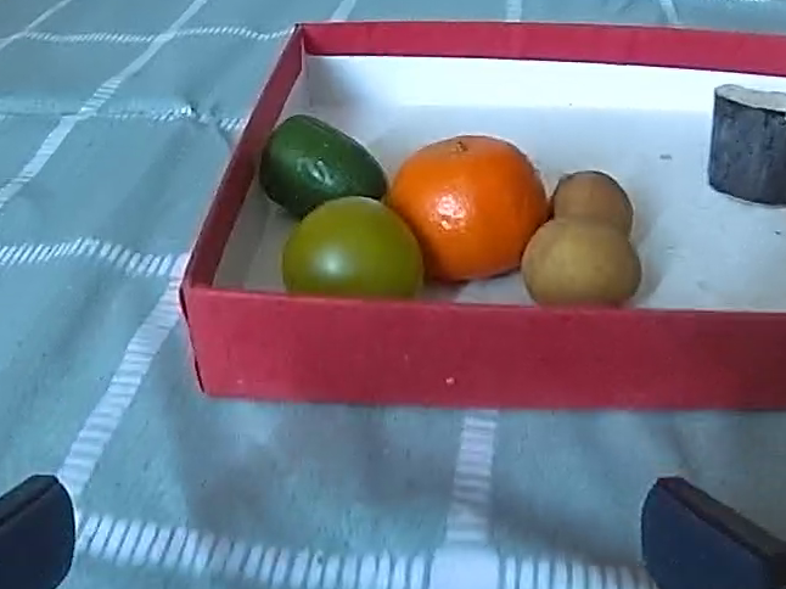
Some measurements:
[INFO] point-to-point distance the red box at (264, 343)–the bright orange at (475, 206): 3 in
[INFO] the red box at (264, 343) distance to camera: 8 in
